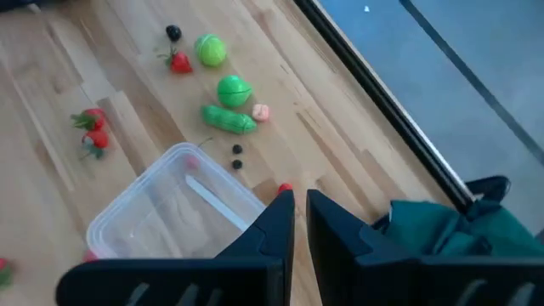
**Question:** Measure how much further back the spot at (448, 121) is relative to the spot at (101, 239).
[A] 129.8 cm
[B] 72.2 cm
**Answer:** A

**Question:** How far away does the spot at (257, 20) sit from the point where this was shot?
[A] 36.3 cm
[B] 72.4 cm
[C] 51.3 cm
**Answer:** C

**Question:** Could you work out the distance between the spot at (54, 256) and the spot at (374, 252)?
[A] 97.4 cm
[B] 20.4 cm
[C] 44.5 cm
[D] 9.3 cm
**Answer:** C

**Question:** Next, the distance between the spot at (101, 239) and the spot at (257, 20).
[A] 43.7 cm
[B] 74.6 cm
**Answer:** A

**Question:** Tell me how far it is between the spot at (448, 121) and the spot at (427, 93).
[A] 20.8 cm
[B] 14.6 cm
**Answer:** A

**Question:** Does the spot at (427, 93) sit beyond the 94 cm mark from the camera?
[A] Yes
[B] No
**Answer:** A

